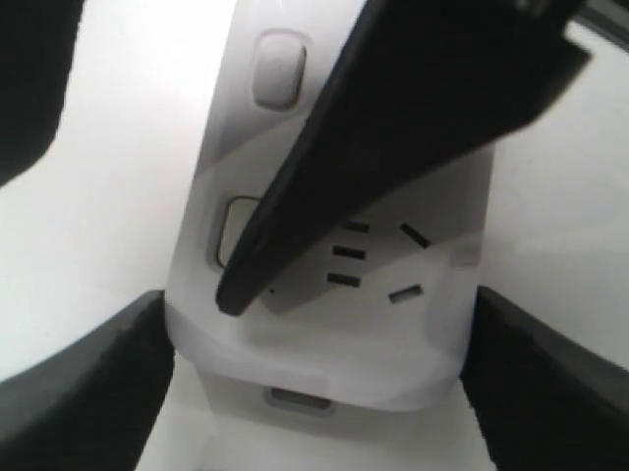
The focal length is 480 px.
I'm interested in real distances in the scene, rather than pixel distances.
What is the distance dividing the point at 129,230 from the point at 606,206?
0.145 m

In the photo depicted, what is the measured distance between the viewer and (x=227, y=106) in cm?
12.2

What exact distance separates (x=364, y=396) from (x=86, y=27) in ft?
0.493

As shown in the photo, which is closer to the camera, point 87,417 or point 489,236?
point 87,417

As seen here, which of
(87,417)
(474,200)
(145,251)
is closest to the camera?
(87,417)

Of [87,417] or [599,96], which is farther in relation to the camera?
[599,96]

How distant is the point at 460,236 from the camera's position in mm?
108

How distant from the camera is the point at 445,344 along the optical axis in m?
0.105

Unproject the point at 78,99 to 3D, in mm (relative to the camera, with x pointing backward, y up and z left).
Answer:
(-162, 38, 78)

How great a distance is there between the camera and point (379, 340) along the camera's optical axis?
10.5 centimetres

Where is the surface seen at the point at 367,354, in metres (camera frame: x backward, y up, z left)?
(-0.104, -0.030, -0.012)

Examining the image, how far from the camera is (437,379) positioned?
104 mm

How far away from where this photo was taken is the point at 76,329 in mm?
146

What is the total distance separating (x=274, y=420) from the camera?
0.137 meters

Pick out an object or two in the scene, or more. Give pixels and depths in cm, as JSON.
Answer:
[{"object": "small rounded switch", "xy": [234, 226], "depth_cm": 11.0}]

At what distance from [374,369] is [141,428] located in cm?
5.1

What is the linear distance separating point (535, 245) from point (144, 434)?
11.6cm

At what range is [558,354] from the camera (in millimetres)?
84
